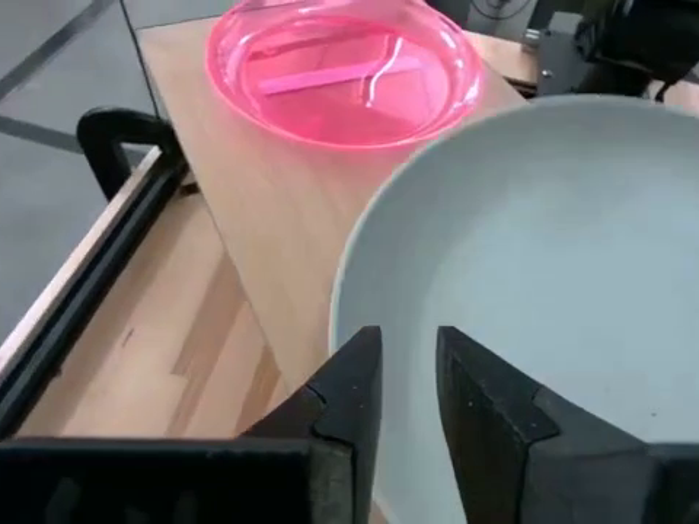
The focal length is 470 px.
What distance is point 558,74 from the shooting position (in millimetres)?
440

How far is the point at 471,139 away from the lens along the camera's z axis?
194 millimetres

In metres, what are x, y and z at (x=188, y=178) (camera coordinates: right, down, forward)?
(-0.141, -0.073, 0.420)

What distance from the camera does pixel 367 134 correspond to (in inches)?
9.72

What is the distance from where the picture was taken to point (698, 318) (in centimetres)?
18.6

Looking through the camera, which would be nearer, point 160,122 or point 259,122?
point 259,122

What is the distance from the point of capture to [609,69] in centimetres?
40.6

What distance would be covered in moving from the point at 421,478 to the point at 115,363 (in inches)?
9.79

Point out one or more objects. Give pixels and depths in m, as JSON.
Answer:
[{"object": "plywood shelf", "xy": [267, 232], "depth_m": 0.206}]

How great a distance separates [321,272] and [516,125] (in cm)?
10.4

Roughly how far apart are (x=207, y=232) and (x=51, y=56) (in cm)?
195.2

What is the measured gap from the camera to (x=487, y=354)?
86 millimetres

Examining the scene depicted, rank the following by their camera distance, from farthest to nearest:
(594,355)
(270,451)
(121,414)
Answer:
(121,414)
(594,355)
(270,451)

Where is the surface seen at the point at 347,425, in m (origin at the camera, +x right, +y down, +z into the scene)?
(0.000, 0.021, 0.062)

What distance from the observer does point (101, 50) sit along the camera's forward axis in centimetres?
191.0

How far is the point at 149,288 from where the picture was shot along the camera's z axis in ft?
1.174

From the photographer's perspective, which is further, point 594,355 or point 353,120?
point 353,120

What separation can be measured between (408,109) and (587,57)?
0.258 metres
